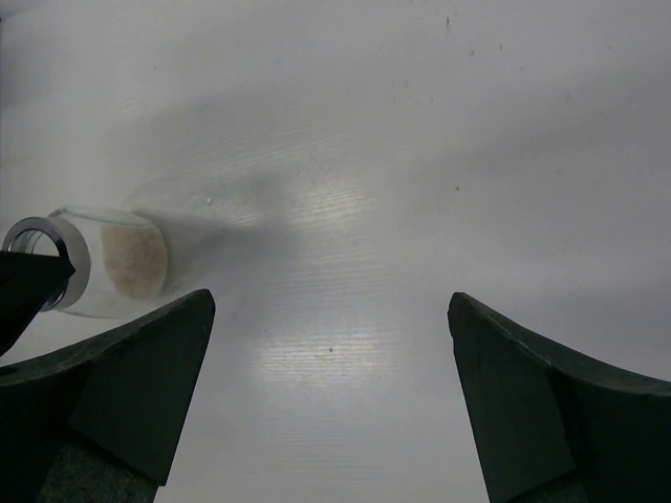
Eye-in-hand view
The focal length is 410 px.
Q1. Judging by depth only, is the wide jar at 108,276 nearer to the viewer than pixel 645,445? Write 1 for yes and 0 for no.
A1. 0

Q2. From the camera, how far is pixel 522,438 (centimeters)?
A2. 8.6 cm.

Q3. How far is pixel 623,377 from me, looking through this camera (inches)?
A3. 2.9 in.

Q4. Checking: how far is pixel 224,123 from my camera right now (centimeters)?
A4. 35.7 cm.

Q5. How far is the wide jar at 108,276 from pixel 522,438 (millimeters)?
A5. 319 mm.

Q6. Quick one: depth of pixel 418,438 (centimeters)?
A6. 32.1 cm.

